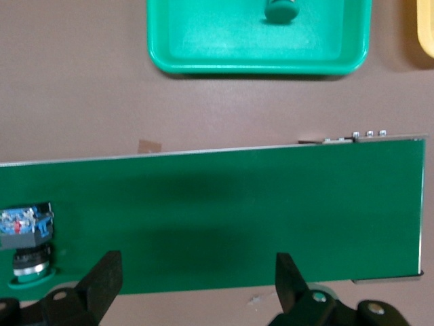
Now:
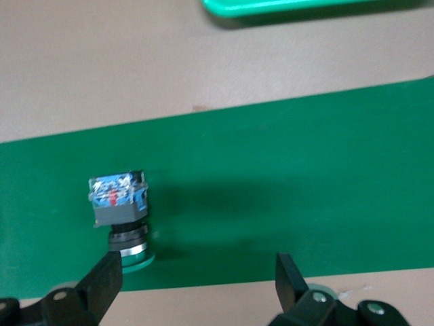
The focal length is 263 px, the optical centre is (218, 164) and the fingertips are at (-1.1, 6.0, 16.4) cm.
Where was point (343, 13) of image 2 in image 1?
[268, 77]
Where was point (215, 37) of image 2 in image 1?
[162, 84]
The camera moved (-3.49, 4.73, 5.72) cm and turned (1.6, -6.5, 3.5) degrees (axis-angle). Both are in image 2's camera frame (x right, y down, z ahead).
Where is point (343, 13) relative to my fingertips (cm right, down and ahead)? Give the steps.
Match in image 1: (268, 77)
Lens distortion: small
Corrected for the turn = (268, 77) rotated by (-1.6, 6.5, -3.5) degrees = (294, 79)
Parallax in y = 79 - 13 = 66 px
Pixels from centre = 79 - 164 = -85 px
Depth = (focal length * move down - pixels from centre * move ahead) / parallax = (263 * 4.73 - (-85) * 5.72) / 66 = (1243.99 - (-486.2)) / 66 = 1730.19 / 66 = 26.2 cm
Right of the camera: about 12.6 cm
Down from the camera: about -15.1 cm
From the fingertips = (right, down, depth) - fingertips = (12.6, -15.1, 26.2) - (-1.1, 6.0, 16.4) = (13.7, -21.1, 9.8) cm
Would closing now pinch that exact spot? no
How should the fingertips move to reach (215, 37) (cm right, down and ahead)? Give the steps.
Match in image 1: (162, 84)
Lens distortion: small
Corrected for the turn = (162, 84) rotated by (-1.6, 6.5, -3.5) degrees = (188, 96)
Parallax in y = 96 - 37 = 59 px
Pixels from centre = 96 - 164 = -68 px
Depth = (focal length * move down - pixels from centre * move ahead) / parallax = (263 * 4.73 - (-68) * 5.72) / 59 = (1243.99 - (-388.96)) / 59 = 1632.95 / 59 = 27.7 cm
Right of the camera = (x - centre x) * depth / focal length = (215 - 218) * 27.7 / 263 = -0.3 cm
Down from the camera = (y - centre y) * depth / focal length = (37 - 164) * 27.7 / 263 = -13.4 cm
From the fingertips = (right, down, depth) - fingertips = (-0.3, -13.4, 27.7) - (-1.1, 6.0, 16.4) = (0.8, -19.4, 11.3) cm
Would closing now pinch that exact spot? no
